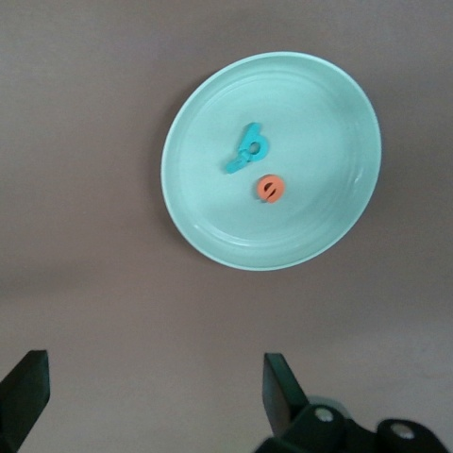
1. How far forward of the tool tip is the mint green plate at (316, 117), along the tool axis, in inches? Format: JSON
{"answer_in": 7.1}
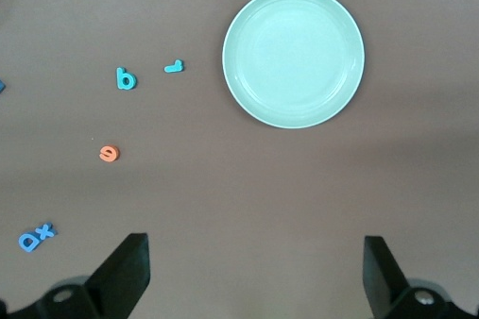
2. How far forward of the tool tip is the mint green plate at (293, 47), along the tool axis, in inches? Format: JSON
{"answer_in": 14.9}
